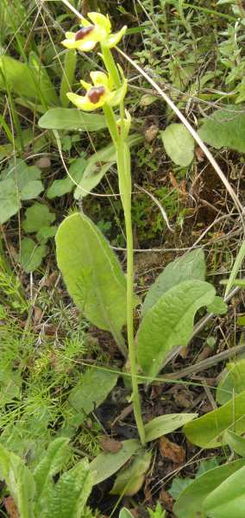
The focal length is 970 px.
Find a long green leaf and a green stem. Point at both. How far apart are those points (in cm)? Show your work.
Long green leaf: pixel (91, 274), depth ≈ 40.8 cm
Green stem: pixel (128, 229), depth ≈ 34.8 cm
Gap across the image ≈ 2.3 cm
Depth gap = 40.8 − 34.8 = 6.0 cm
Total distance = √(gap across the image² + depth gap²) = √(2.3² + 6.0²) = 6.4 cm
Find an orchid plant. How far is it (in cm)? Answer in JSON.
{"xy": [110, 280], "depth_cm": 41.0}
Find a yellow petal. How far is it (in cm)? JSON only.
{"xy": [84, 102], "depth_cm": 31.3}
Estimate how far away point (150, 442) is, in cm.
40.1
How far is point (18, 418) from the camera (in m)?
0.385
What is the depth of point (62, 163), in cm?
48.3
